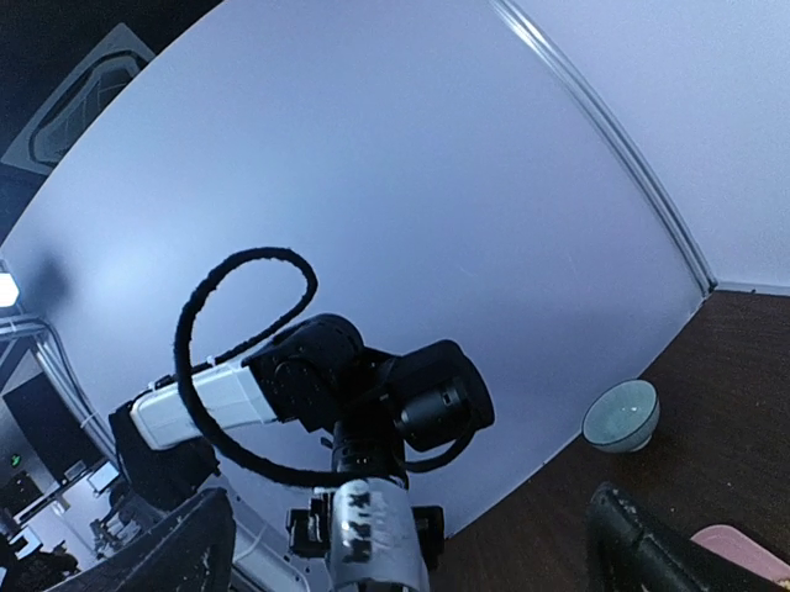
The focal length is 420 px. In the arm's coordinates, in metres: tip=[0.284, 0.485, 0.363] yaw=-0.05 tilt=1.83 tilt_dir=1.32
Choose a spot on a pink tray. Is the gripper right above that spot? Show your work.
Pink tray: pixel (720, 539)
Where the gripper would land: below the image
Offset right in the image ≈ 0.112 m
Offset up in the image ≈ 0.162 m
Image right, in the arm's axes = (cos(yaw), sin(yaw)) = (cos(-0.05), sin(-0.05)) = (0.999, -0.050)
Image up, in the arm's axes = (-sin(yaw), cos(yaw)) = (0.050, 0.999)
Move = offset right × image right + offset up × image up = 0.112 × (0.999, -0.050) + 0.162 × (0.050, 0.999) = (0.120, 0.156) m
Target = tip + move = (0.284, 0.485) + (0.120, 0.156) = (0.404, 0.641) m
Length of the move = √(0.120² + 0.156²) = 0.197 m
Lined up (within 0.02 m)? 0.197 ≥ 0.02, so no
